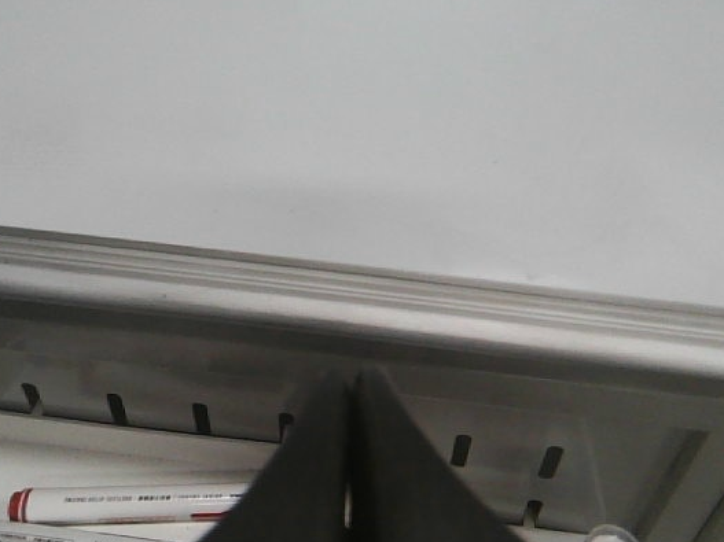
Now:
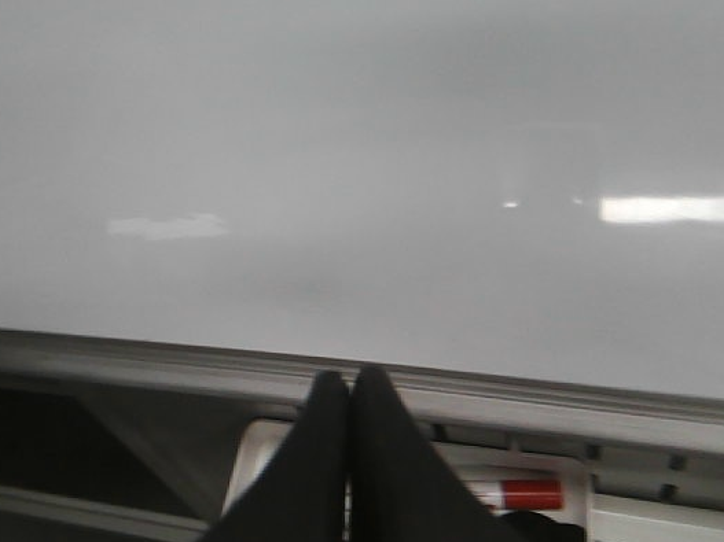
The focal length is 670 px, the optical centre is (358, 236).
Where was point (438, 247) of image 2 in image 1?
[211, 99]
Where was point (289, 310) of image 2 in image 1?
[7, 168]
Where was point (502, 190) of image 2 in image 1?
[292, 37]
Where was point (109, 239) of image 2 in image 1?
out of view
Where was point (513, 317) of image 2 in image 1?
[289, 188]
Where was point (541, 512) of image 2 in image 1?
hidden
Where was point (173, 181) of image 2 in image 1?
out of view
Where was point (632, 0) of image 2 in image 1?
out of view
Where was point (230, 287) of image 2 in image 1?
out of view
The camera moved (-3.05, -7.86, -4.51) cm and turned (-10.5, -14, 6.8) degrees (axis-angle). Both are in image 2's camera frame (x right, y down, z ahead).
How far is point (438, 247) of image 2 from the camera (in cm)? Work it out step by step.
In image 1: (211, 99)
Lens distortion: small
With the camera's turn undone = (211, 99) rotated by (10.5, 14, -6.8) degrees = (351, -21)
Disparity in y = -21 - 247 = -268 px
Pixels from centre = -21 - 236 = -257 px
Depth = (focal length * move down - pixels from centre * move ahead) / disparity = (670 * (-7.86) - (-257) * (-4.51)) / (-268) = (-5266.2 - 1159.07) / (-268) = -6425.27 / (-268) = 24.0 cm
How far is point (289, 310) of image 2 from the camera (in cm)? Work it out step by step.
In image 1: (7, 168)
Lens distortion: small
With the camera's turn undone = (7, 168) rotated by (10.5, 14, -6.8) degrees = (176, 83)
Disparity in y = 83 - 310 = -227 px
Pixels from centre = 83 - 236 = -153 px
Depth = (focal length * move down - pixels from centre * move ahead) / disparity = (670 * (-7.86) - (-153) * (-4.51)) / (-227) = (-5266.2 - 690.03) / (-227) = -5956.23 / (-227) = 26.2 cm
